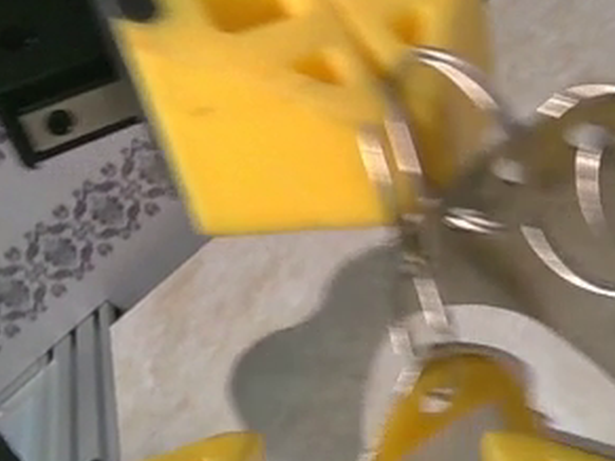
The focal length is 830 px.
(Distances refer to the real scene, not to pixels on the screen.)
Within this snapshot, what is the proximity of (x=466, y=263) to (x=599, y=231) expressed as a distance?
0.051 ft

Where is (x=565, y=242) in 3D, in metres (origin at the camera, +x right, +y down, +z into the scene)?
(0.028, 0.001, 0.089)

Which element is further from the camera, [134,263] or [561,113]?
[134,263]

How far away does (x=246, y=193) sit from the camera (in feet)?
0.357

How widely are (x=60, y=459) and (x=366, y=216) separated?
647 mm

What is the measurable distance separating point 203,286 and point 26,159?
558 millimetres

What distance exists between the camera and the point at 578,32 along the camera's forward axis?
2.016 feet

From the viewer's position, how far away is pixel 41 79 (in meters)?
0.161

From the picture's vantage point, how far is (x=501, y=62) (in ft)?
2.154

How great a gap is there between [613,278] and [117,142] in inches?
28.04

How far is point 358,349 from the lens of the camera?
10.7cm

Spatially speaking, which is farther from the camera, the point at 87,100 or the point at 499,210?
the point at 87,100

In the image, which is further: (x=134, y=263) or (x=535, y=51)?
(x=134, y=263)

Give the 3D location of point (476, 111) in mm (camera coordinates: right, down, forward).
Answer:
(21, -15, 100)

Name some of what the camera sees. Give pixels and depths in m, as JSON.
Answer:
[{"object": "dangling key", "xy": [436, 457], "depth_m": 0.101}]

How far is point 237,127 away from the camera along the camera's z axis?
0.102 metres

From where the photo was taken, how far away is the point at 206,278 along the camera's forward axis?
736 millimetres

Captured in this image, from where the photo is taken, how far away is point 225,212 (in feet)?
0.371
